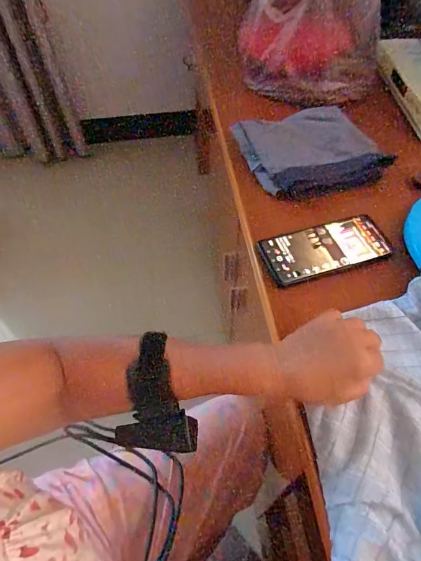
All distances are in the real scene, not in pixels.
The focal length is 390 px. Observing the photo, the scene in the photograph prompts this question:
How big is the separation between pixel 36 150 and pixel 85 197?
293mm

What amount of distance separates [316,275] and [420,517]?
9.94 inches

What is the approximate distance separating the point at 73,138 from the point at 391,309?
1.29 meters

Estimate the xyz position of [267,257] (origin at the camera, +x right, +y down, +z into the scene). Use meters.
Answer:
(0.071, -0.029, 0.484)

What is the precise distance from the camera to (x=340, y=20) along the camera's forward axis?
60.4cm

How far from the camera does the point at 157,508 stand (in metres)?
0.46

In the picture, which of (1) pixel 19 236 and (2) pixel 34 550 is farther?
(1) pixel 19 236

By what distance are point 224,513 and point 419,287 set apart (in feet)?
1.23

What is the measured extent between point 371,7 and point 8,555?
2.504ft

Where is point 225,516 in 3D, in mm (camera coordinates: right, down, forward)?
(20, 309, 509)

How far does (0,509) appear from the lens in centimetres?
24.9

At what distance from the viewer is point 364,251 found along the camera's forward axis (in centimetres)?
48.5

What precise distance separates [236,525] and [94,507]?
187mm

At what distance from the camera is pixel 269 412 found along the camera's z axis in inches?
23.78

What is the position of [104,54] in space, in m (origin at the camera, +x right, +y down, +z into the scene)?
(-0.269, -0.570, 0.983)

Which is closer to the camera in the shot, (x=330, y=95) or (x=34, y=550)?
(x=34, y=550)

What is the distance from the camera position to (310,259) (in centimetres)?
47.5

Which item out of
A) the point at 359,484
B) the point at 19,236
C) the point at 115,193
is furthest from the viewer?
the point at 115,193

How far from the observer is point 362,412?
0.37 meters

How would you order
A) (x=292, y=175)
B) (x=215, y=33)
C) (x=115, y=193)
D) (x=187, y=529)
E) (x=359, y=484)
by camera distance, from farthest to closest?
(x=115, y=193) → (x=215, y=33) → (x=292, y=175) → (x=187, y=529) → (x=359, y=484)

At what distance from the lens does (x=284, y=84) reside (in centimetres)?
68.9

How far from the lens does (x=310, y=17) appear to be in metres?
0.60

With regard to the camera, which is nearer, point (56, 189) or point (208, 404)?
point (208, 404)
